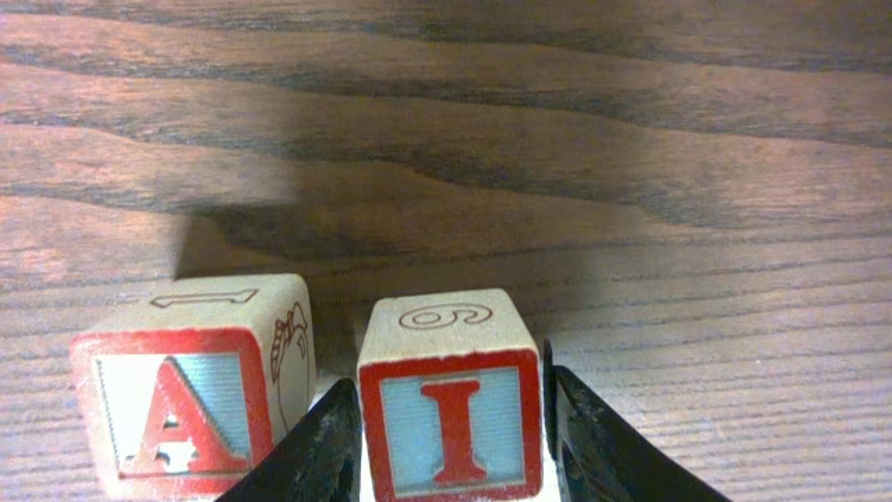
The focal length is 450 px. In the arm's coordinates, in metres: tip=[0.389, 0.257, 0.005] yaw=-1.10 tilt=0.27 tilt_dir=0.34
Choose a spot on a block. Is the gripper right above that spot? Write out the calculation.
Block: pixel (448, 370)
Going straight down, the gripper lands at: (440, 415)
Gap right in the picture ≈ 0.001 m
Gap up in the picture ≈ 0.019 m
Picture right, in the arm's axes = (cos(yaw), sin(yaw)) = (cos(-1.10), sin(-1.10)) = (0.454, -0.891)
Picture up, in the arm's axes = (-sin(yaw), cos(yaw)) = (0.891, 0.454)
Move = gap right × picture right + gap up × picture up = 0.001 × (0.454, -0.891) + 0.019 × (0.891, 0.454) = (0.017, 0.008) m
Target = tip + move = (0.389, 0.257) + (0.017, 0.008) = (0.406, 0.265) m
Length of the move = √(0.017² + 0.008²) = 0.019 m
Lined up (within 0.02 m)? 0.019 < 0.02, so yes
